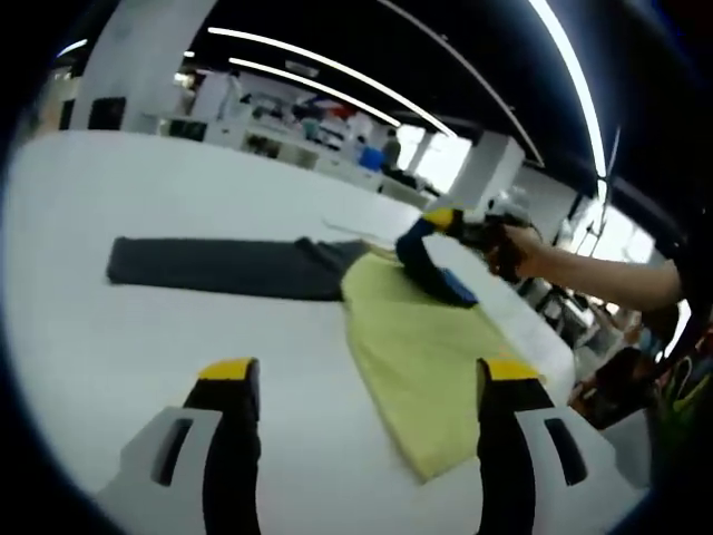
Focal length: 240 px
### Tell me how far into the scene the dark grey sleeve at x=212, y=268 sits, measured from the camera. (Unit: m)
I'd estimate 0.236m.

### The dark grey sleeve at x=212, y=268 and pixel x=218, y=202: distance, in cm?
My estimate is 21.5cm.

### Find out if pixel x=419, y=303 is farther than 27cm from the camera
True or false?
true

